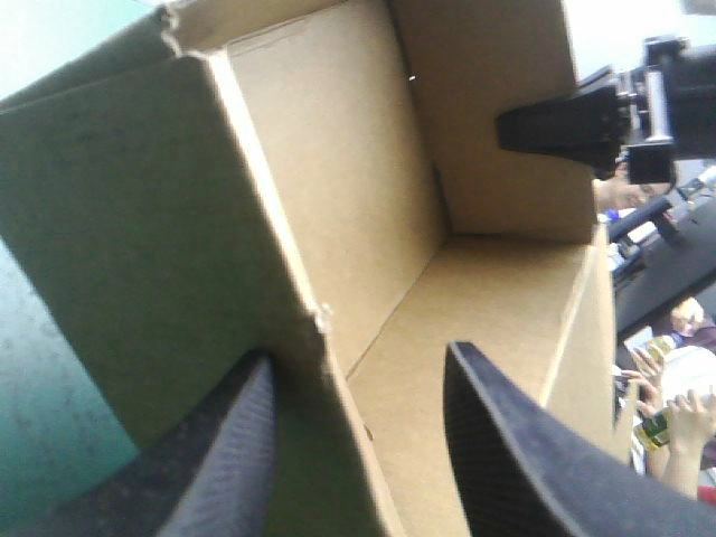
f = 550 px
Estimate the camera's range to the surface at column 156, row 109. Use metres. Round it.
Roughly 0.10 m.

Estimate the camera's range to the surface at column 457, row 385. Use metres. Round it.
Roughly 0.11 m.

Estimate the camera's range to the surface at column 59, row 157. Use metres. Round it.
Roughly 0.11 m.

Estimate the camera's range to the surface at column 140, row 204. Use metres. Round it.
Roughly 0.11 m.

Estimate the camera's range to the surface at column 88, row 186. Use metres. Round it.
Roughly 0.12 m.

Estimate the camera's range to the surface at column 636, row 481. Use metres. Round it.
Roughly 0.07 m.

